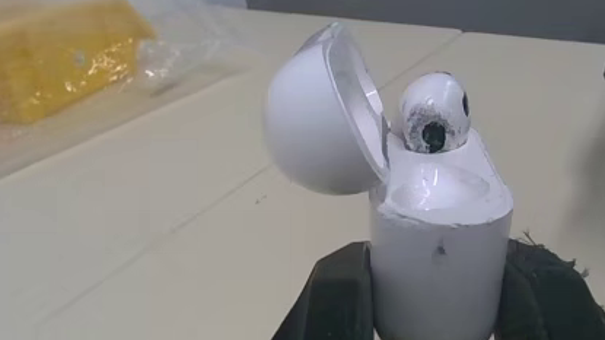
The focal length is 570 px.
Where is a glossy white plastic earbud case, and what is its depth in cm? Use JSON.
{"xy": [440, 205], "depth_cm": 7.5}
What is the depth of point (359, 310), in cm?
7.5
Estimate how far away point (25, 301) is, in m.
0.27
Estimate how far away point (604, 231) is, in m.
0.29
